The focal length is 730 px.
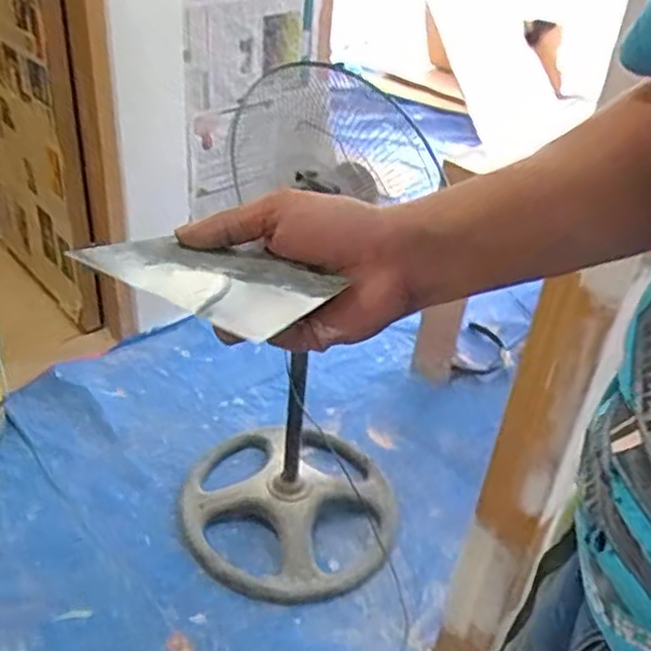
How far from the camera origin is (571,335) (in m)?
0.907

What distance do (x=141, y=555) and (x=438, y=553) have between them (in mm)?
637

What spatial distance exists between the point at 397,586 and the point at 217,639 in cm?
38.6

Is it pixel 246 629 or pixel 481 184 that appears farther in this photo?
pixel 246 629

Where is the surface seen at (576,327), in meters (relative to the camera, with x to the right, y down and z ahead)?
(0.299, 0.002, 0.905)

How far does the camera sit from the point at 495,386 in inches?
79.08

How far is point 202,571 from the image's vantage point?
1.495m

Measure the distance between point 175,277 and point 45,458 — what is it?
147.3 centimetres

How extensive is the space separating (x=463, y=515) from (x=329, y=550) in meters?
0.375

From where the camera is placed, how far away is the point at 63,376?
1877mm

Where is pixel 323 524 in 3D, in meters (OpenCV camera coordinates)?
(-0.005, 0.428, 1.567)

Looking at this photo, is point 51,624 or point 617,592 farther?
point 51,624

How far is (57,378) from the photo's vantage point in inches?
73.59

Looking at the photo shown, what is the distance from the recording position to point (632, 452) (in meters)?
0.367

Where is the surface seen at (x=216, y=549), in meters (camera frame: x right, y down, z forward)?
(-0.234, 0.477, 1.533)

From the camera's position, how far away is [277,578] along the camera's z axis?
148.0 cm

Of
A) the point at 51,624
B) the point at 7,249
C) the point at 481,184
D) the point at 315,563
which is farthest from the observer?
the point at 7,249

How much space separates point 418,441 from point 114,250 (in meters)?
1.535

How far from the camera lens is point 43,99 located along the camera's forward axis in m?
1.777

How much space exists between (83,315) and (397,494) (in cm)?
105.1

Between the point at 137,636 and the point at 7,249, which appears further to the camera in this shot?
the point at 7,249

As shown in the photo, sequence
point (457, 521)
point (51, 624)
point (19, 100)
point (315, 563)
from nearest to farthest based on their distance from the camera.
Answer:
point (51, 624)
point (315, 563)
point (457, 521)
point (19, 100)

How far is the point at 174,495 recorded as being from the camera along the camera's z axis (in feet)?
5.350
